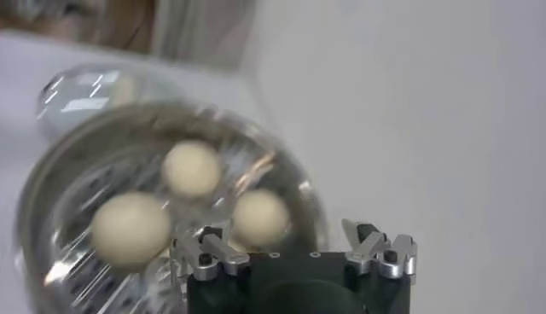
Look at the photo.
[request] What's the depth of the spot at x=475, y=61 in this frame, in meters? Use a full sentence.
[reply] The estimated depth of the spot at x=475, y=61 from the camera is 0.378 meters.
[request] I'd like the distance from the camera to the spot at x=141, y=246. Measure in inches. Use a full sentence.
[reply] The depth of the spot at x=141, y=246 is 11.2 inches.
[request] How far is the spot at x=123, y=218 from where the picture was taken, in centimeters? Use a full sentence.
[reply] Along the camera's viewing axis, the spot at x=123, y=218 is 28.1 centimeters out.
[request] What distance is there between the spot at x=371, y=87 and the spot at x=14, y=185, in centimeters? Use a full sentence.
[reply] The direct distance between the spot at x=371, y=87 and the spot at x=14, y=185 works out to 61.0 centimeters.
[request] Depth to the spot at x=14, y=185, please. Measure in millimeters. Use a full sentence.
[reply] The spot at x=14, y=185 has a depth from the camera of 412 millimeters.
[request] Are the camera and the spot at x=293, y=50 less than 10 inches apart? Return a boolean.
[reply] False
